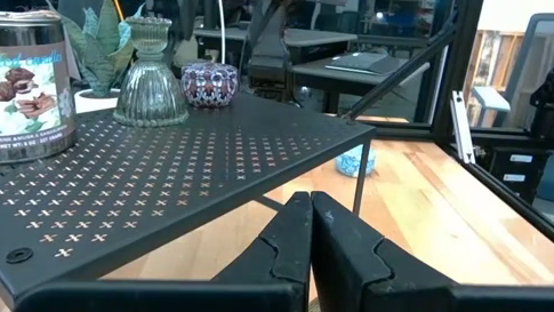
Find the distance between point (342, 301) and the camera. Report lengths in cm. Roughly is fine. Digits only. 7
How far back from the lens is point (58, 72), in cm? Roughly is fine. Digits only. 24
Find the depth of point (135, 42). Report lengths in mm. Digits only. 322
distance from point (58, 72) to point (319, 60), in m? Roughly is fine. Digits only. 1.10
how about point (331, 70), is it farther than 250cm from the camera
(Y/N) N
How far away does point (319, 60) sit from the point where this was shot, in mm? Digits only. 1272
